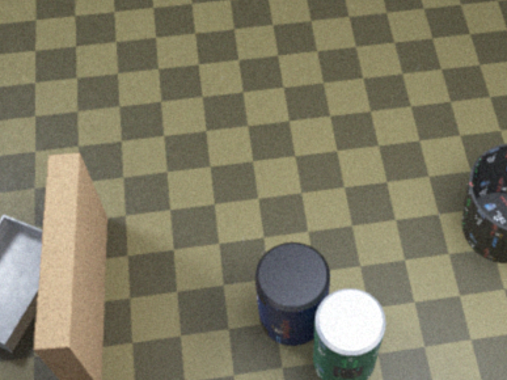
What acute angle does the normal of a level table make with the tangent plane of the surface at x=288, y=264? roughly 90 deg
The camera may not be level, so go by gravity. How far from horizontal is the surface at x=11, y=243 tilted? roughly 0 deg
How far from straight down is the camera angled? roughly 29 deg
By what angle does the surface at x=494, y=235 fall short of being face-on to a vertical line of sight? roughly 86 deg
